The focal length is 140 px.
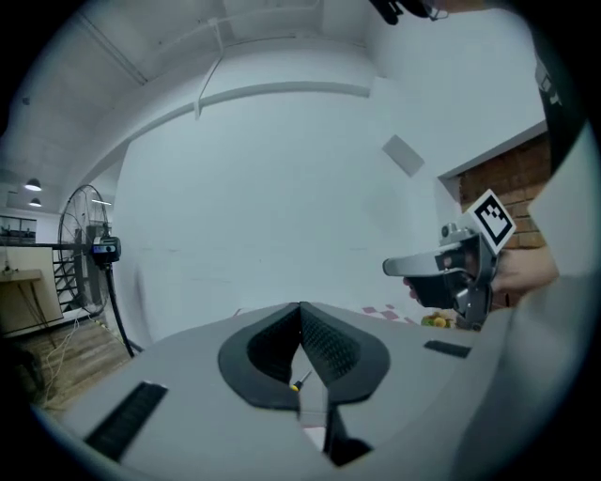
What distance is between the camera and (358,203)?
67.7cm

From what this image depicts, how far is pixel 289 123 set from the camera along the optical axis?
707 millimetres

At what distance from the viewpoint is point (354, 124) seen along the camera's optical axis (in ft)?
2.321

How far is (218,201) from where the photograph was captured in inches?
26.78

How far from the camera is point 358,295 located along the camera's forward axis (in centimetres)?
64.8

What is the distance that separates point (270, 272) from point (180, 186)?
766mm

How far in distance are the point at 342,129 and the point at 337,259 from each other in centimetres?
76.3

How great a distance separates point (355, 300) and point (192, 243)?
90.6cm

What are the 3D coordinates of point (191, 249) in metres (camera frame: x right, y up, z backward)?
(-0.604, -0.056, -0.667)

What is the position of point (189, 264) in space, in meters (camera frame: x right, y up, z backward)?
(-0.618, -0.140, -0.663)

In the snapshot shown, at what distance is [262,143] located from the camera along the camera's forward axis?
69.8 cm

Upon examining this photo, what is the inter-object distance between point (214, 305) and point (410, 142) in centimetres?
139.3

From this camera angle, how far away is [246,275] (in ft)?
2.165

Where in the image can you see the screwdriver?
(299, 383)

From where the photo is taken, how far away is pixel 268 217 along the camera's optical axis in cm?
67.5
